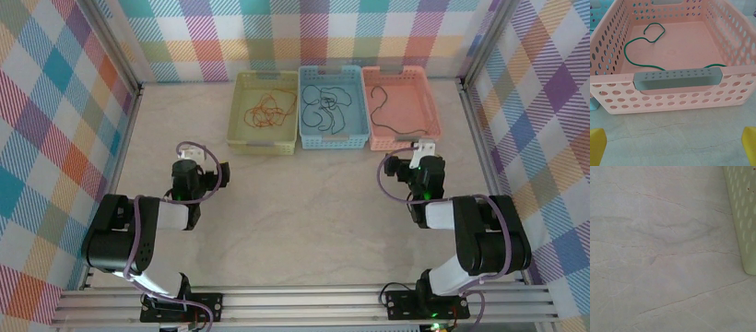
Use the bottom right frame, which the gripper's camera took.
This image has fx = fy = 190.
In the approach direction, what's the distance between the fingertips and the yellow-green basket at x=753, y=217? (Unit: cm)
About 8.0 centimeters
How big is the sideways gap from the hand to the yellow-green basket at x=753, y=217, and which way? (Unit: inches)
2.5 inches to the right
